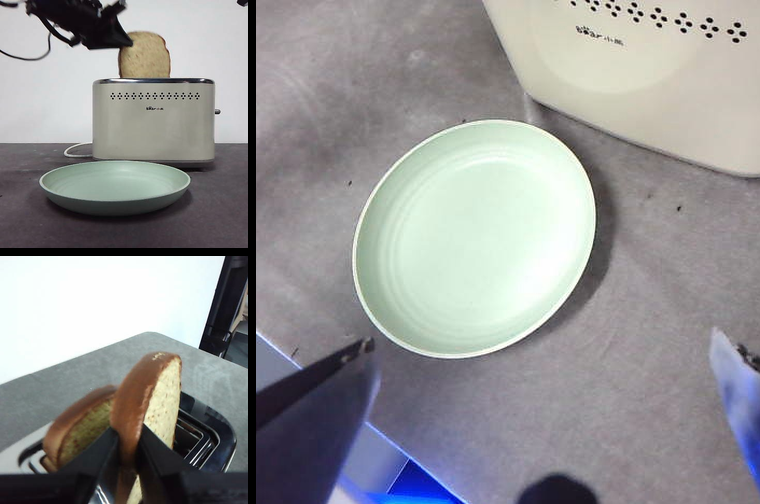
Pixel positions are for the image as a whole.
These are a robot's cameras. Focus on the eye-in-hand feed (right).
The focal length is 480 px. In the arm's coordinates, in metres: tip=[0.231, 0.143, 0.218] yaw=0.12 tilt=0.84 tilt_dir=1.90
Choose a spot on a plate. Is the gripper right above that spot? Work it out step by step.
Plate: pixel (473, 237)
Spot straight below the gripper: (616, 433)
Gap right in the picture ~ -0.105 m
Gap up in the picture ~ 0.149 m
Picture right, in the arm's axes = (cos(yaw), sin(yaw)) = (cos(0.12), sin(0.12)) = (0.993, 0.120)
Picture up, in the arm's axes = (-sin(yaw), cos(yaw)) = (-0.120, 0.993)
Move = gap right * picture right + gap up * picture up = -0.105 * (0.993, 0.120) + 0.149 * (-0.120, 0.993) = (-0.122, 0.135) m
Target = tip + move = (0.231, 0.143) + (-0.122, 0.135) = (0.109, 0.278) m
Length of the move = sqrt((-0.122)**2 + 0.135**2) = 0.182 m
Lined up (within 0.02 m)? 0.182 >= 0.02, so no
